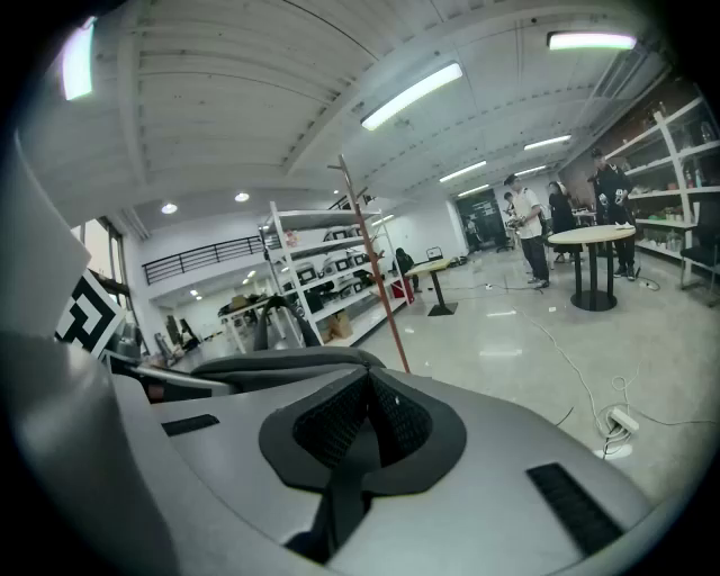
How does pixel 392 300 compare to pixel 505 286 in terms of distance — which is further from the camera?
pixel 392 300

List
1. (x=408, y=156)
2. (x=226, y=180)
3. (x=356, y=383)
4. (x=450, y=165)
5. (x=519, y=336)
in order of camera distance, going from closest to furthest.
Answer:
(x=356, y=383) → (x=519, y=336) → (x=226, y=180) → (x=408, y=156) → (x=450, y=165)

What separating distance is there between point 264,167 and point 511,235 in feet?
23.150

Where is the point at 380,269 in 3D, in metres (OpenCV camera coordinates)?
(0.283, -0.347, 3.360)

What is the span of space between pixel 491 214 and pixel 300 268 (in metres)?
6.406

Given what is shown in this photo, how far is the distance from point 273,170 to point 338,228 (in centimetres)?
134.7

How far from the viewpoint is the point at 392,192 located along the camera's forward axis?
4.387 metres

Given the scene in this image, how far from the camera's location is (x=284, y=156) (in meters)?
1.917

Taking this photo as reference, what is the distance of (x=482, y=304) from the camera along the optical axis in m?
2.143

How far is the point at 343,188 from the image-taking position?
3.059 meters

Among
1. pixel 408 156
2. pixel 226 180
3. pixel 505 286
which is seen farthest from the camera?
pixel 408 156

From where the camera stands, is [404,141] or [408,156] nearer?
[404,141]

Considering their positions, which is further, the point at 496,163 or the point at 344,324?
the point at 496,163

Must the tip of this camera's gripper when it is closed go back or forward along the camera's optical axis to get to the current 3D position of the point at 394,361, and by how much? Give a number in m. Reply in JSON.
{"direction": "forward", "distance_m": 1.552}

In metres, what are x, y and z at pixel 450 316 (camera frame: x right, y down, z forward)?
(1.151, 0.411, 2.170)

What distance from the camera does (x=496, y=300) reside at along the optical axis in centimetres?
206.1

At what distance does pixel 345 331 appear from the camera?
215.9 centimetres

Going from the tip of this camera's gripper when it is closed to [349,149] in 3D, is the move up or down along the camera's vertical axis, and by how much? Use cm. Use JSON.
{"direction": "up", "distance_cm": 228.1}

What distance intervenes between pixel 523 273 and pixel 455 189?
168.42 inches

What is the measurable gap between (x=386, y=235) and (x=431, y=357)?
2.253 m

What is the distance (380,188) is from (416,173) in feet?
3.354

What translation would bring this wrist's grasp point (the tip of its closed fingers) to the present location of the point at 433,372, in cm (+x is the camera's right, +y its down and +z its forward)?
(58.4, 69.2, 120.9)

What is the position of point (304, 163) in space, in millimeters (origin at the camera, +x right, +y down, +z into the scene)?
(-995, -1965, 2263)

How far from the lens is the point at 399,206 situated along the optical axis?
231.13 inches

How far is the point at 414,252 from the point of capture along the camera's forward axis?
601.4 centimetres

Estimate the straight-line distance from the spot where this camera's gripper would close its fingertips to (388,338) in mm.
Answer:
2207

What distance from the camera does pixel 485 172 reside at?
4.347 m
